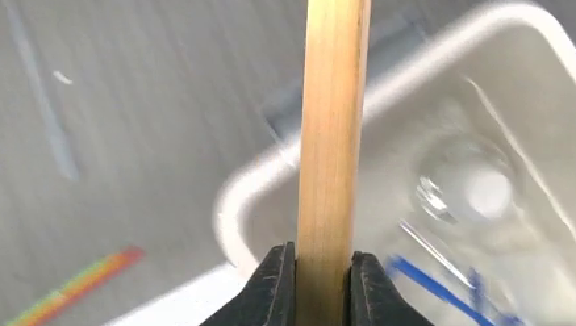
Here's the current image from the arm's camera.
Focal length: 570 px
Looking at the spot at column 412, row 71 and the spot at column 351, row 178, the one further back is the spot at column 412, row 71.
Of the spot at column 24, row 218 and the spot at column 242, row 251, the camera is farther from the spot at column 24, row 218.
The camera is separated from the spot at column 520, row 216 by 431 millimetres.
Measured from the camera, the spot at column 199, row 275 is 431 millimetres away.
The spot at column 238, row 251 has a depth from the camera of 287 millimetres.
